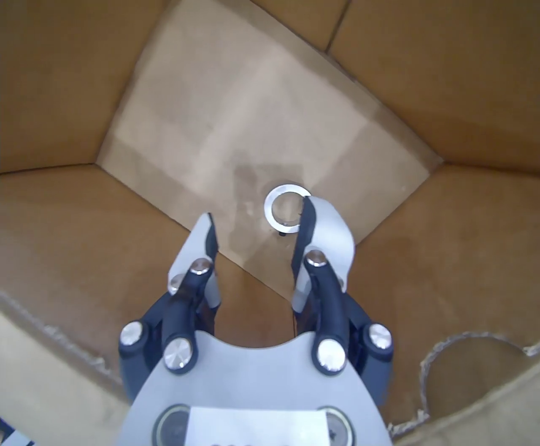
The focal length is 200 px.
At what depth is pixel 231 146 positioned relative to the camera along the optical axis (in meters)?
0.201

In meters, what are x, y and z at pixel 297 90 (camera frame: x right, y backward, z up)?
(0.030, -0.179, 0.111)

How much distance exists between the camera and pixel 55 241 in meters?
0.128

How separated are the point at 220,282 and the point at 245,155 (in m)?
0.129

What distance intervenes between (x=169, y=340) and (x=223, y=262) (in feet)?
0.565

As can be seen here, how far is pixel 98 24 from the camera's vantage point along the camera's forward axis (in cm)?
13.2

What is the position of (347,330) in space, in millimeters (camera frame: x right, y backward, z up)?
(28, -65, -39)

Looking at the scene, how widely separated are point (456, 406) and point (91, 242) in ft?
0.774

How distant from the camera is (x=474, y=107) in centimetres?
10.2

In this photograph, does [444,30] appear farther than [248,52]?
No

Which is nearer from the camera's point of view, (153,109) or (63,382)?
(63,382)

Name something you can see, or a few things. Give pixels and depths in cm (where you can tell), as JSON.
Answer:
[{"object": "metal ring", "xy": [268, 205]}, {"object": "box", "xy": [83, 83], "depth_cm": 15.4}]

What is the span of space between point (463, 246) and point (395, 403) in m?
0.099

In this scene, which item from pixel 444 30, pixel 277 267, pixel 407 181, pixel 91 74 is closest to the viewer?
pixel 444 30

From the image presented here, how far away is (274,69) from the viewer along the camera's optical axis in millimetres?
176

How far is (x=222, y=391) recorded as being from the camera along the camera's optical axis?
1.99 inches

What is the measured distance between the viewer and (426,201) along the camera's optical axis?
0.170 m

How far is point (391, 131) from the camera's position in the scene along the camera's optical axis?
7.08 inches
